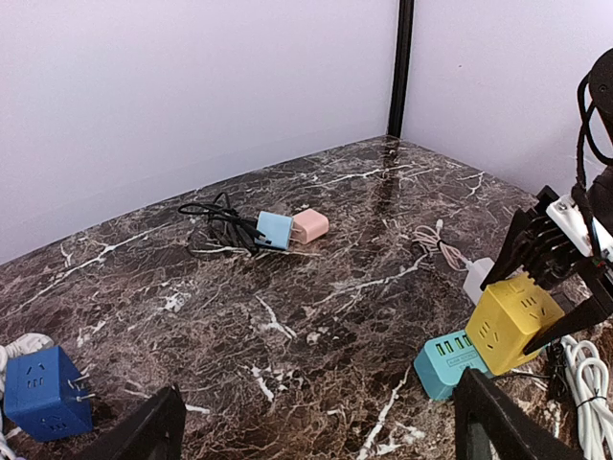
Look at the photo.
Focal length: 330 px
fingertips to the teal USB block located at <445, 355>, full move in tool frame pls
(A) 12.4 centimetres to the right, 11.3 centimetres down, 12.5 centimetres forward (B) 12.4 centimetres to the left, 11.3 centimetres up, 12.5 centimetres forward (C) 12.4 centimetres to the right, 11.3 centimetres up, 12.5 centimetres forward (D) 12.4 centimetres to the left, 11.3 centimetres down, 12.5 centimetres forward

A

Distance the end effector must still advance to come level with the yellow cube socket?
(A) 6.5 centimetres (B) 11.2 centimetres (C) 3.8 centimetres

B

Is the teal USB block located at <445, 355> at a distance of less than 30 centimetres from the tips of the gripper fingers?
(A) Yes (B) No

A

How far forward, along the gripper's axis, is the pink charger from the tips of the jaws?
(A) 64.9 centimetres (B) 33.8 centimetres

B

